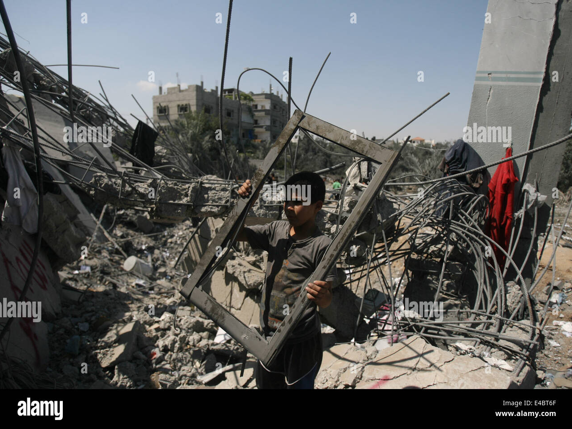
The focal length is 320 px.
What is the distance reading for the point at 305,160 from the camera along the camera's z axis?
2393 cm

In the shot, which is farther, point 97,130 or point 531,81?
point 97,130

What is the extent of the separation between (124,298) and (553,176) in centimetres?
654

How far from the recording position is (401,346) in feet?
9.45

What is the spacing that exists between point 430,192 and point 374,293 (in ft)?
6.53

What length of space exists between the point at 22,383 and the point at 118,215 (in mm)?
8029

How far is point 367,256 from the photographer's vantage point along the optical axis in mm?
3838

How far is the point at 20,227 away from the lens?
3.76m

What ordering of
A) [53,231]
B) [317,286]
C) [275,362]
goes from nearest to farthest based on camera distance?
[317,286], [275,362], [53,231]

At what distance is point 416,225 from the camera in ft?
13.4

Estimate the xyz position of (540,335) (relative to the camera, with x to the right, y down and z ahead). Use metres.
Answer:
(2.41, 1.15, 3.00)

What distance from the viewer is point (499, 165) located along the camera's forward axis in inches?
152

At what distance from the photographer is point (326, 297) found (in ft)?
5.21

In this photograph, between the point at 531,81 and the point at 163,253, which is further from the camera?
the point at 163,253

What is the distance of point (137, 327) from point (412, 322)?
3.46 m

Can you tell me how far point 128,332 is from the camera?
4003 mm

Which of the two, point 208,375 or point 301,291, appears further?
point 208,375

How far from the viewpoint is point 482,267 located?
133 inches

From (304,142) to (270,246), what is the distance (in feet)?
81.9

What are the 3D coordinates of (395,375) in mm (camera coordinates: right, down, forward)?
(865, 1268, 2491)

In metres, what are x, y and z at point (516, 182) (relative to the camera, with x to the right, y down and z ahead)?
(2.84, -0.39, 3.90)

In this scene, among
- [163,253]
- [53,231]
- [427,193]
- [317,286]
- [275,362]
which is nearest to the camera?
[317,286]
